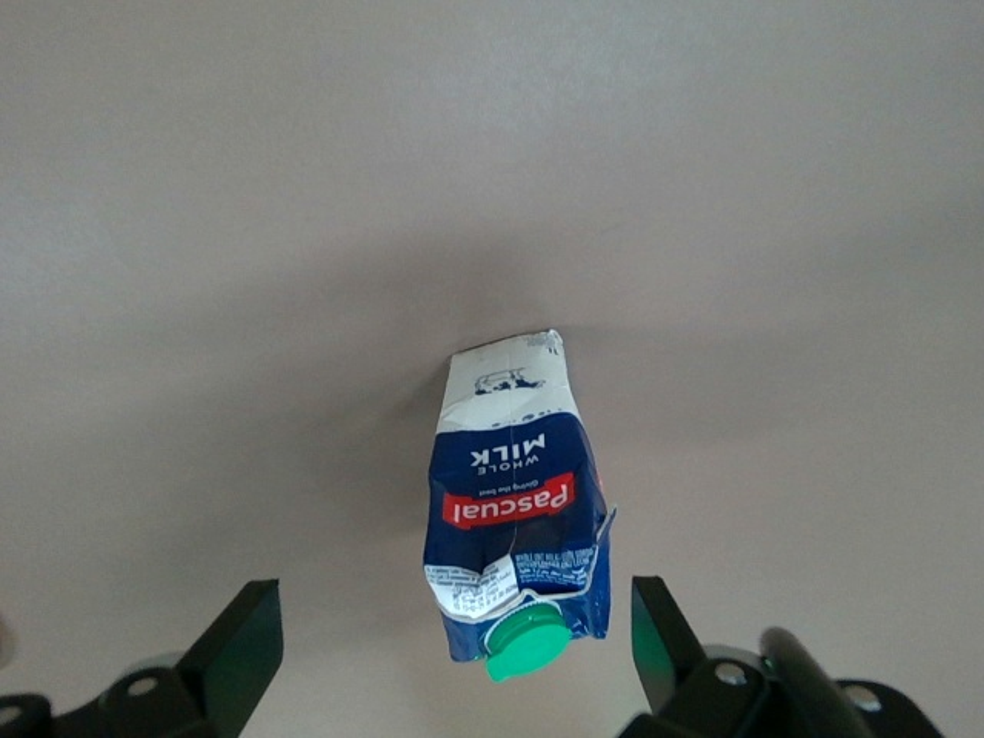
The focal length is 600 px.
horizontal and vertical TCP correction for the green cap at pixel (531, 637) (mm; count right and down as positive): 25, 47
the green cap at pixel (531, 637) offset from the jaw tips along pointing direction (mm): 55
